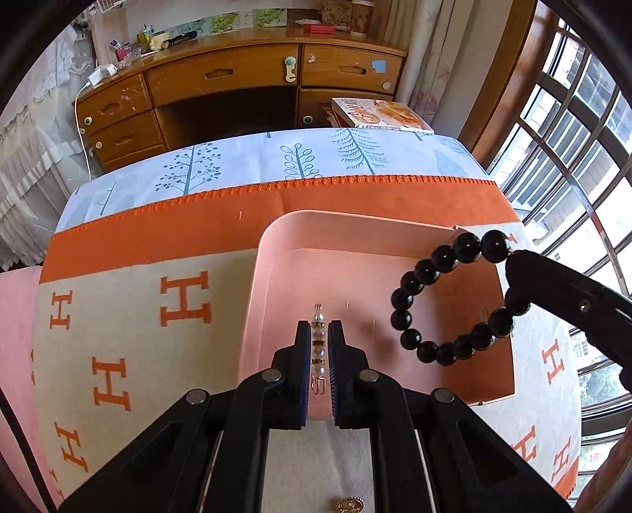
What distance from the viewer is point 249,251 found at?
7.73 inches

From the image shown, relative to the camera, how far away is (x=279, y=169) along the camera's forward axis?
0.815 ft

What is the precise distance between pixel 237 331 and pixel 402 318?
115mm

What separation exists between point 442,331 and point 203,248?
0.212m

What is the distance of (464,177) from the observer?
0.900 feet

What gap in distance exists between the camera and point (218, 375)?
0.150 meters

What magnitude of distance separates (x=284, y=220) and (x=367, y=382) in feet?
0.386

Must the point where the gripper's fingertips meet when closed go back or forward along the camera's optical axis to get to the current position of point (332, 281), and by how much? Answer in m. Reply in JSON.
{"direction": "forward", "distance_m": 0.057}

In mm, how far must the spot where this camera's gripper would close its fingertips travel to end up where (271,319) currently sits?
48

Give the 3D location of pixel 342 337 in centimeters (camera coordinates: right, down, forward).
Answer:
(1.2, 3.0, 10.1)

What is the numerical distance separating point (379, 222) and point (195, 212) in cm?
16.9

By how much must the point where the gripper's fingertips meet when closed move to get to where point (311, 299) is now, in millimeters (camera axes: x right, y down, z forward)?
(-2, -11, 48)

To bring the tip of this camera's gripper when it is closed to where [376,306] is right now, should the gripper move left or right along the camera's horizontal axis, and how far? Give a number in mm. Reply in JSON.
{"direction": "right", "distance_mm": 47}

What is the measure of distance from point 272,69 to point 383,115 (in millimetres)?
371

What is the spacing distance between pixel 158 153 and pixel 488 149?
117.0 centimetres

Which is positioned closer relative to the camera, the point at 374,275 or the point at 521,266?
the point at 521,266

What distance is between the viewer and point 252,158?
0.256 meters

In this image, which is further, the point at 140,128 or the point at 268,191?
the point at 140,128

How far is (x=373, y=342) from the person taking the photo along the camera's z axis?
0.167 meters

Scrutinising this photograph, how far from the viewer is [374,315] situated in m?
0.177

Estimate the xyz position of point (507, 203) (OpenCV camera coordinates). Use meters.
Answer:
(0.283, -0.095, 0.264)

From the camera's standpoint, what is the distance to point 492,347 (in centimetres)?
14.0

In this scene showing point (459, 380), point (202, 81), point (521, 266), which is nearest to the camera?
point (521, 266)

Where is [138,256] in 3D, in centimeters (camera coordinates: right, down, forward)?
(-16.7, -1.1, 18.6)

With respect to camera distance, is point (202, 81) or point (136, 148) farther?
point (136, 148)

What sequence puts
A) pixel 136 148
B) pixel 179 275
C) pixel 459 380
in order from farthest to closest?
pixel 136 148
pixel 179 275
pixel 459 380

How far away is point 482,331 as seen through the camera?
0.322 feet
